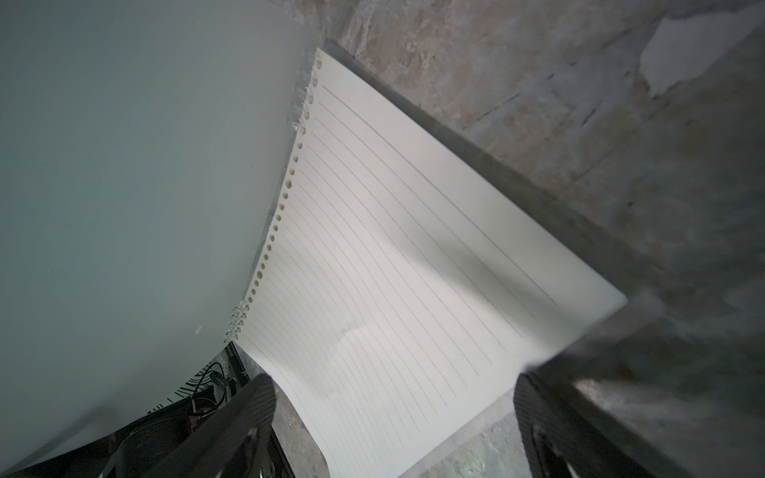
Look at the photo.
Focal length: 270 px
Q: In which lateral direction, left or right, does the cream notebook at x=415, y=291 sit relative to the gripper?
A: right
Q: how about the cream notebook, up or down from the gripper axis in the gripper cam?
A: up
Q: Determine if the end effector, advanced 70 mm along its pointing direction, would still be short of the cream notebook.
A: nope
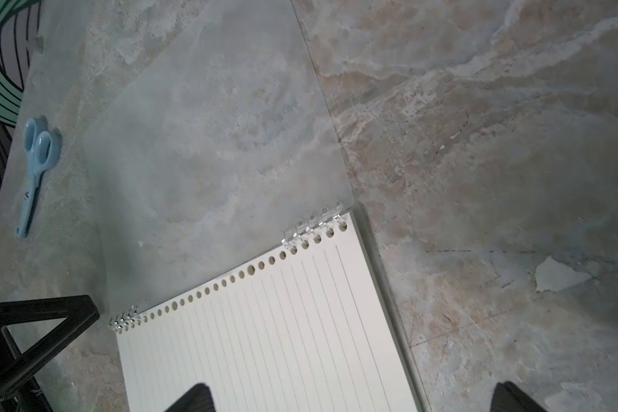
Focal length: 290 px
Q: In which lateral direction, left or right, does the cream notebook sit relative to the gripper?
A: left
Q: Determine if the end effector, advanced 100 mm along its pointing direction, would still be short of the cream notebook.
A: nope
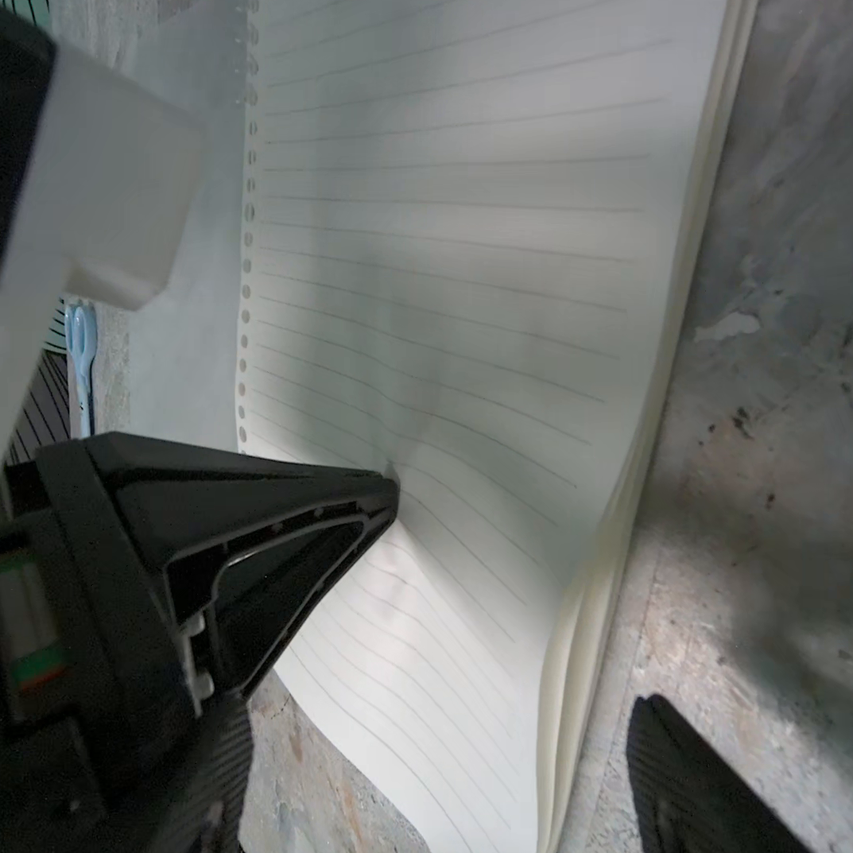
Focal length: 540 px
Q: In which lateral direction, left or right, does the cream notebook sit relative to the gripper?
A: right
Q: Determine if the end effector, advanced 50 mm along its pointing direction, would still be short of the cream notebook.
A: yep
